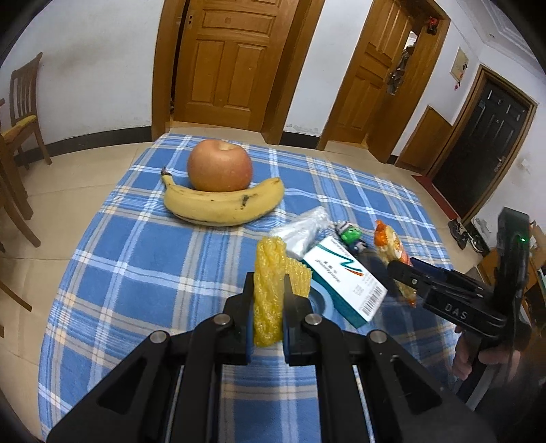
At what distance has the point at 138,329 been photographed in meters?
0.127

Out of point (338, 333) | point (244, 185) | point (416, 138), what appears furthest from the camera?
point (416, 138)

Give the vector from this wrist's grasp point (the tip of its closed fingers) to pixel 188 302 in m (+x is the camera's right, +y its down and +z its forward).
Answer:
(-0.068, 0.029, 0.026)

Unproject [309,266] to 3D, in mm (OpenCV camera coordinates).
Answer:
(35, 38, 186)

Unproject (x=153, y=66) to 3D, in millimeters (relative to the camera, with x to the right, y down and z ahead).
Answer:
(-725, -985, 859)

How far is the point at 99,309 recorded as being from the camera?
12.3 cm

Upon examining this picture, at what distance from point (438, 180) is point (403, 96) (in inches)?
54.82

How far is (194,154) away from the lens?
0.203 m

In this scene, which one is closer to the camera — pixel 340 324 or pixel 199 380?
pixel 199 380

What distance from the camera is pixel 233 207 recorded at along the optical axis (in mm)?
198

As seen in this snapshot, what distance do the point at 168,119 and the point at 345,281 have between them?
1.691 metres

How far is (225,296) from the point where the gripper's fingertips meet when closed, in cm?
5.8

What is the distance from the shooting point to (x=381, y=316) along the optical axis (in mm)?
186

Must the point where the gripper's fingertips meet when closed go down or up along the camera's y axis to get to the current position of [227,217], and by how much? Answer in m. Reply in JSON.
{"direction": "up", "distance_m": 0.042}

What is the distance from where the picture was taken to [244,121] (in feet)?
5.275

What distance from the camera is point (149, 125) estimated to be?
1169 mm

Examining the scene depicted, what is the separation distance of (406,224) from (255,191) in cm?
27.2

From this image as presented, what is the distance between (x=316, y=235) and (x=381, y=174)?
6.526 ft

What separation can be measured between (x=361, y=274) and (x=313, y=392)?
0.399 feet

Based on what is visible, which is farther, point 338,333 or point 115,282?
point 115,282

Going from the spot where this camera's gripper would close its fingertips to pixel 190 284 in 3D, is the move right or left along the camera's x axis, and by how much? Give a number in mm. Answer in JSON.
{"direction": "left", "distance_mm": 69}

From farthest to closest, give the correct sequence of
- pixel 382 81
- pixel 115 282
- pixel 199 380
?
pixel 382 81
pixel 115 282
pixel 199 380

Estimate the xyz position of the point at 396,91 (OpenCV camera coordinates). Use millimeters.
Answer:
(1365, -1454, 1614)

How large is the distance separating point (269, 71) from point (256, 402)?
1.758 metres

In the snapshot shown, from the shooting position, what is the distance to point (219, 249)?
0.646ft

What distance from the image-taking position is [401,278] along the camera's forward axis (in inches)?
6.88
